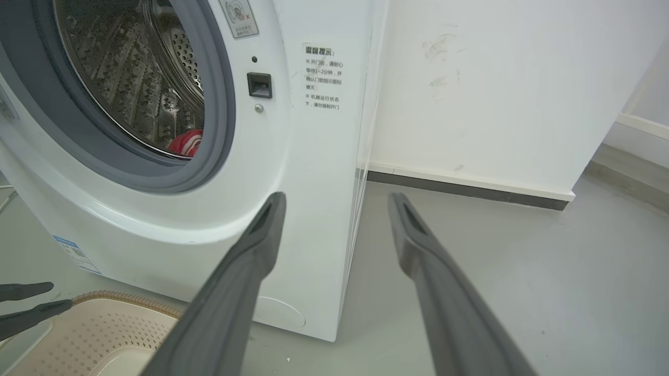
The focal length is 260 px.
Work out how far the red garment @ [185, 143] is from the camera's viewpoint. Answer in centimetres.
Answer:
around 50.0 centimetres
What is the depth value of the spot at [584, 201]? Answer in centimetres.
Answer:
around 88.3 centimetres
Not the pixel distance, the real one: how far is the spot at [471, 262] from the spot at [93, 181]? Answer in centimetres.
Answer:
around 82.2 centimetres
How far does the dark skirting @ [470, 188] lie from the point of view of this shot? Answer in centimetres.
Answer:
around 86.8 centimetres
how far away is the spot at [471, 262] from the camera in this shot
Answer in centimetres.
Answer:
around 67.1 centimetres
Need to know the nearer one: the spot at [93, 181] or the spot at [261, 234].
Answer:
the spot at [261, 234]
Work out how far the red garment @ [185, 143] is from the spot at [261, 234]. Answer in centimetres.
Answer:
around 50.1 centimetres
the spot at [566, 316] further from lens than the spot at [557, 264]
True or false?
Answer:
false
